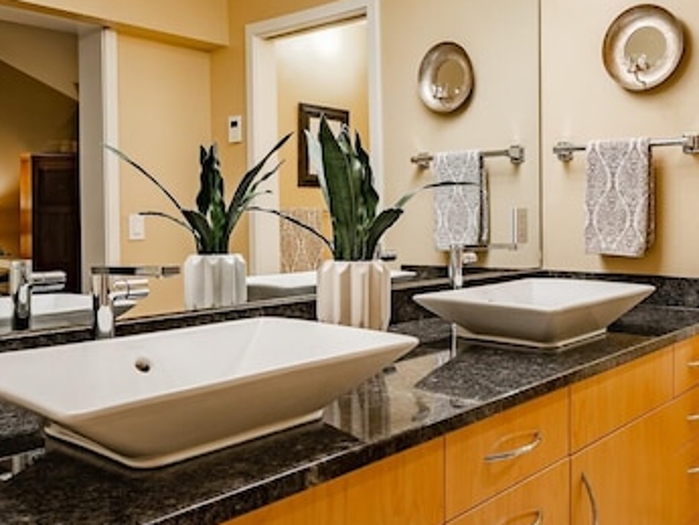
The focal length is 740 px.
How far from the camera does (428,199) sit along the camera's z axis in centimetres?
220

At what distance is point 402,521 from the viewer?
40.8 inches

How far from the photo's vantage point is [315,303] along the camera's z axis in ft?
5.86

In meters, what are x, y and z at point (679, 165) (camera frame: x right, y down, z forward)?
(1.00, -0.29, 2.12)

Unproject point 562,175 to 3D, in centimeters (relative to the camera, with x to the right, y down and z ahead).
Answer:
(72, -29, 242)

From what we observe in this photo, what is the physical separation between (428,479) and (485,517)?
0.59 feet

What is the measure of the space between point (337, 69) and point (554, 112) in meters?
0.89

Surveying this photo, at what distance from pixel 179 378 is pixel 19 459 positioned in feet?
0.93

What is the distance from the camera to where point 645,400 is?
163 cm

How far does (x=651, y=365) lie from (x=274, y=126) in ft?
3.34

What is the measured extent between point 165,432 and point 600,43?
6.31 ft

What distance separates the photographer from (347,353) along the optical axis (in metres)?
1.00

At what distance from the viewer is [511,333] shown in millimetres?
1659

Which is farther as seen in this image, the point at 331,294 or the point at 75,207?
the point at 331,294

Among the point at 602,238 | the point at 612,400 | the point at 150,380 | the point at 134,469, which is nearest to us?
the point at 134,469

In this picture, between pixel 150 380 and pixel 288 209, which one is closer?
pixel 150 380

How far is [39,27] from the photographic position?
1301 mm

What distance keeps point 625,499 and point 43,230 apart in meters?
1.26

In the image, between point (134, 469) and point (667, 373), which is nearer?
point (134, 469)

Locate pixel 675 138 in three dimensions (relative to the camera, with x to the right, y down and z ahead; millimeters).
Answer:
(977, -370, 2095)

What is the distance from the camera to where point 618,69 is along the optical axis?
2206mm

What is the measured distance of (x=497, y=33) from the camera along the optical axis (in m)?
2.35

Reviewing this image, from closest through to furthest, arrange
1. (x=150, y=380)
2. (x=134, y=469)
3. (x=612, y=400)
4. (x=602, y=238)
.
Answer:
(x=134, y=469) < (x=150, y=380) < (x=612, y=400) < (x=602, y=238)
